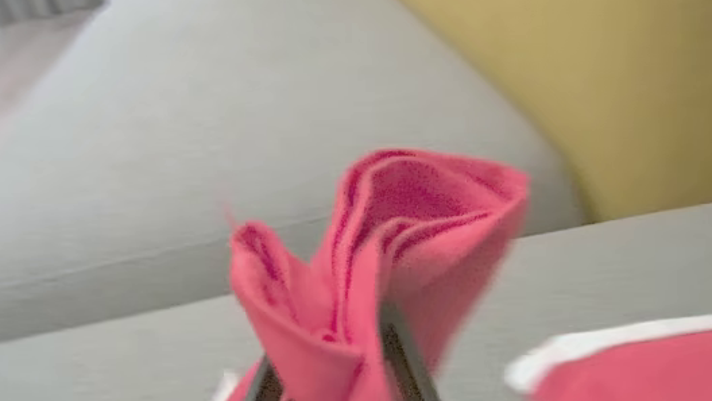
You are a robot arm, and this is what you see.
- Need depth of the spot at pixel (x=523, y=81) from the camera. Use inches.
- The scene depth at the spot at pixel (x=523, y=81) is 25.7 in.
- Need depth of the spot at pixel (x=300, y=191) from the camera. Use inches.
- The scene depth at the spot at pixel (x=300, y=191) is 20.0 in.
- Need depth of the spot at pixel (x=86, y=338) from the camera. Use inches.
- The scene depth at the spot at pixel (x=86, y=338) is 13.4 in.
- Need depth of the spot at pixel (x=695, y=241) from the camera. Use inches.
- The scene depth at the spot at pixel (x=695, y=241) is 13.9 in.
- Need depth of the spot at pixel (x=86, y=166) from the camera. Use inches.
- The scene depth at the spot at pixel (x=86, y=166) is 22.5 in.
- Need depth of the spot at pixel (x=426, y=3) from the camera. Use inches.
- The scene depth at the spot at pixel (x=426, y=3) is 40.2 in.
